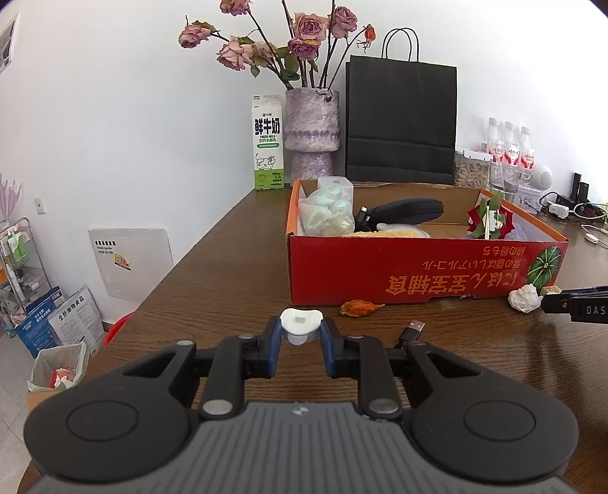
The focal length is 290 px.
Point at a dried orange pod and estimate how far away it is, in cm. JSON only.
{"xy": [357, 307], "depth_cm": 24.5}
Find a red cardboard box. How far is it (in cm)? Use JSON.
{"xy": [330, 269], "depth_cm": 24.1}
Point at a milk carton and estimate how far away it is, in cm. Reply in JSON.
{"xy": [266, 110], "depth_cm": 60.4}
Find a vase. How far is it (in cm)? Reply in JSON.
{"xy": [311, 134], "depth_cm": 59.1}
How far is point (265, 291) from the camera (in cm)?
28.8
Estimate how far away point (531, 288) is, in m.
0.23
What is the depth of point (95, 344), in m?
1.07
